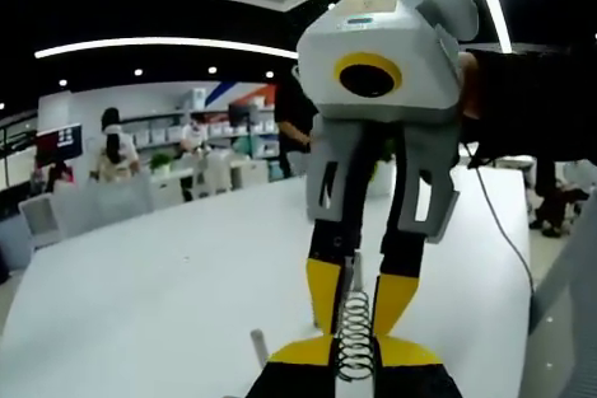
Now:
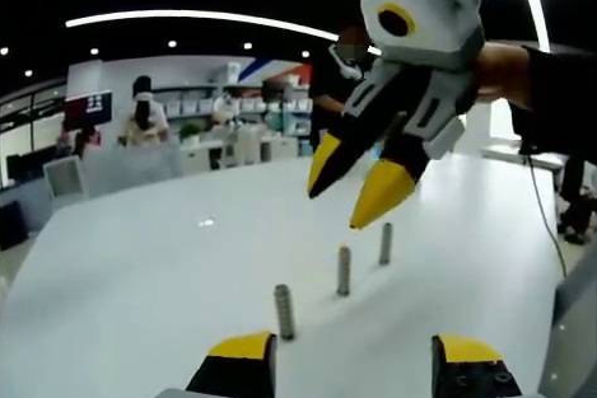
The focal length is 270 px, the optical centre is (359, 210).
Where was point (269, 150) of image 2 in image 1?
[239, 176]
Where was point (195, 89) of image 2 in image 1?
[162, 117]
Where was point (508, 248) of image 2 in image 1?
[480, 259]
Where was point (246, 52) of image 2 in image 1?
[211, 77]
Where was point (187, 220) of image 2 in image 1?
[166, 259]
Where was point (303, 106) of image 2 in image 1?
[270, 127]
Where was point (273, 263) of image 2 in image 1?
[252, 298]
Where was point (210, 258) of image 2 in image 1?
[192, 298]
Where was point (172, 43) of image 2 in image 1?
[138, 72]
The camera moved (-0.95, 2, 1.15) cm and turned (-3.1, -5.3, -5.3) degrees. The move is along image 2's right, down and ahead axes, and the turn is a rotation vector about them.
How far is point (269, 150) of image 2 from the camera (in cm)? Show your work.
Match in image 1: (239, 176)
Lens distortion: too large to triangulate
Estimated depth ≈ 302.0 cm
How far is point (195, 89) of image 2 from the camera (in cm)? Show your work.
Match in image 1: (162, 117)
Lens distortion: too large to triangulate
Estimated depth ≈ 358.6 cm
